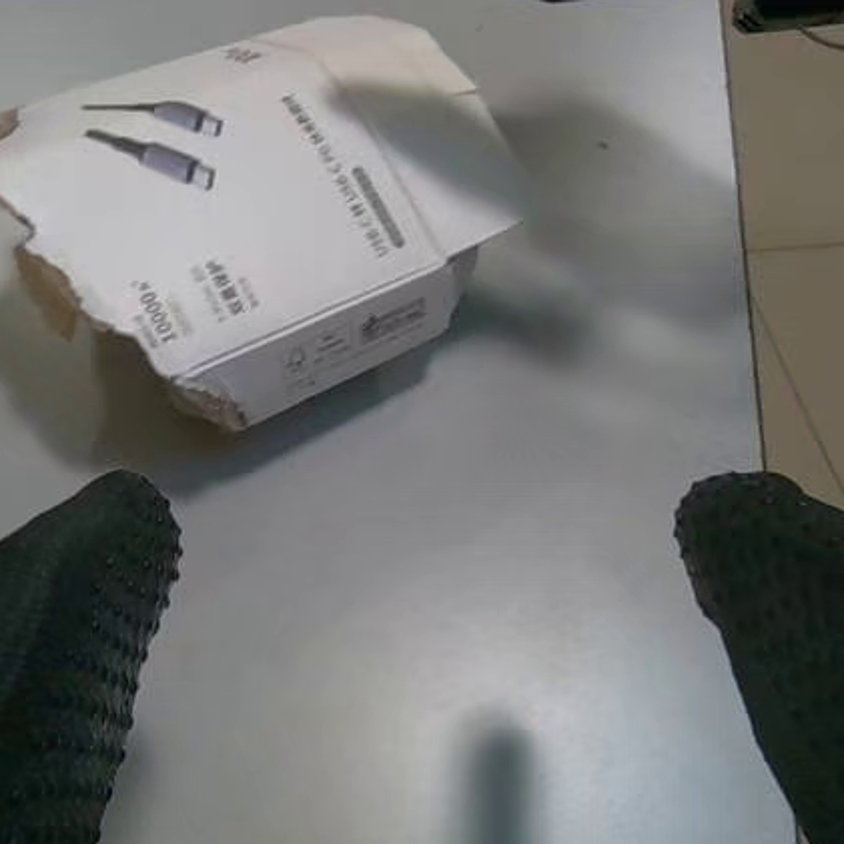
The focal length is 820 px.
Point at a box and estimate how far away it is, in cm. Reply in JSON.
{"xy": [237, 223], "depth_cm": 17.5}
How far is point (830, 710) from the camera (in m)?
0.072
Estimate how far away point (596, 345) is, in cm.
20.5
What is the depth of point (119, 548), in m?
0.083
